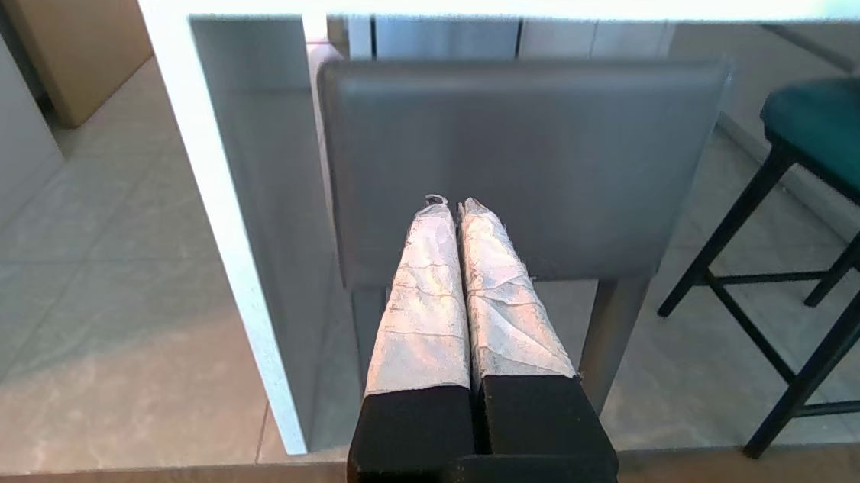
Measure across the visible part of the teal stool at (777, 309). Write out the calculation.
Actual size ≈ 63.8 cm
Edge pixels: (777, 90), (777, 433)
Size in the image = 433 − 90 = 343 px
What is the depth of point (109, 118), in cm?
208.8
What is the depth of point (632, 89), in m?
0.450
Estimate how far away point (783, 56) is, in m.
1.657
